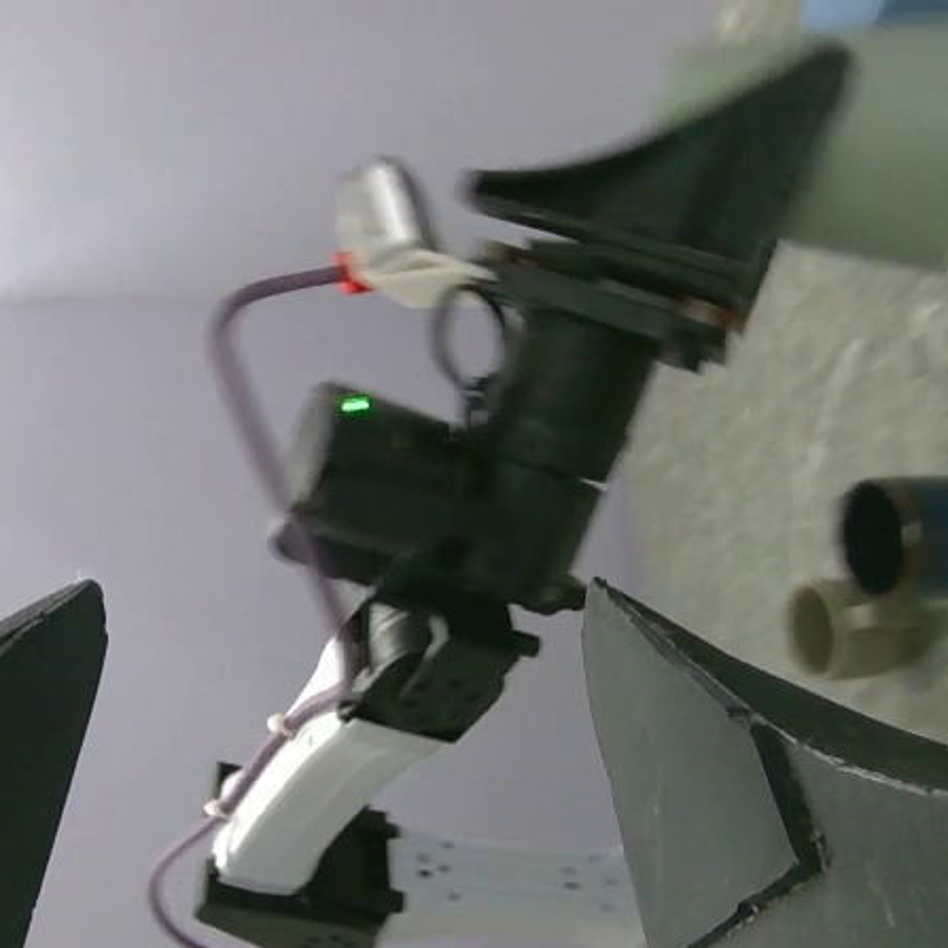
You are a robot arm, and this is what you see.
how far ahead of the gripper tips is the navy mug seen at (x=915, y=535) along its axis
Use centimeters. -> 16.6 cm
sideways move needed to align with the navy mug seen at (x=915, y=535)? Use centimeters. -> Right: 26.9 cm
